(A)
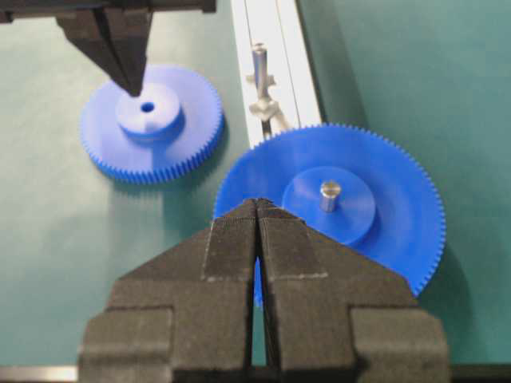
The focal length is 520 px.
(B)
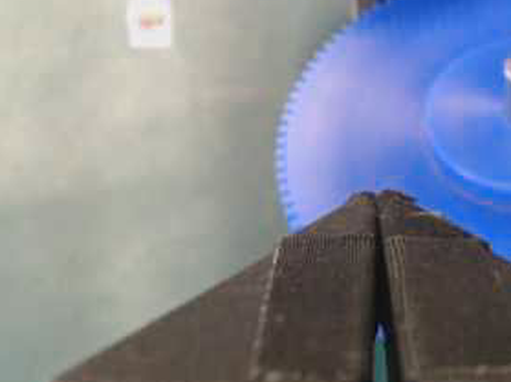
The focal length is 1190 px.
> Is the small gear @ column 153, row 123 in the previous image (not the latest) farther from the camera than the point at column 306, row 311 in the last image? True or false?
True
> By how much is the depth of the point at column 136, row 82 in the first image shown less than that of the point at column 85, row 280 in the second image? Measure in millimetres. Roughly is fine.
59
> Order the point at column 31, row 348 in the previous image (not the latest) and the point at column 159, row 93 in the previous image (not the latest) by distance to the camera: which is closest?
point at column 31, row 348 in the previous image (not the latest)
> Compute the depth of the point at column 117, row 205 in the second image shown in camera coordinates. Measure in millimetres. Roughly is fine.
439
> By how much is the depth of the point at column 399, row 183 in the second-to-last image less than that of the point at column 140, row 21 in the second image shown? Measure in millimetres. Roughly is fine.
139
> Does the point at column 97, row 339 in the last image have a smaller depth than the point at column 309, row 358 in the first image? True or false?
False
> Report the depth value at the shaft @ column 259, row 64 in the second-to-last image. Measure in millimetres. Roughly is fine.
405
